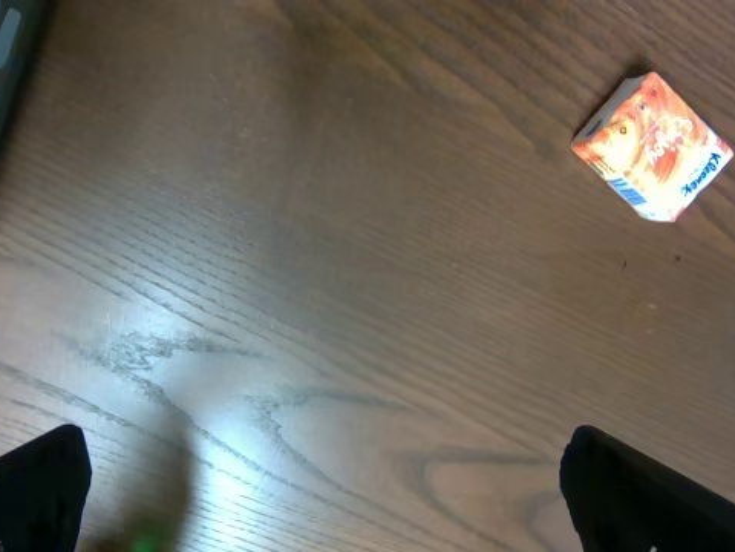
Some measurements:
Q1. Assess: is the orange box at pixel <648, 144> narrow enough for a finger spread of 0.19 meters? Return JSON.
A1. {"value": true}

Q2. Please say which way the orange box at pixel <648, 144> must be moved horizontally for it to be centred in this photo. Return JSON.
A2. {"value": "left"}

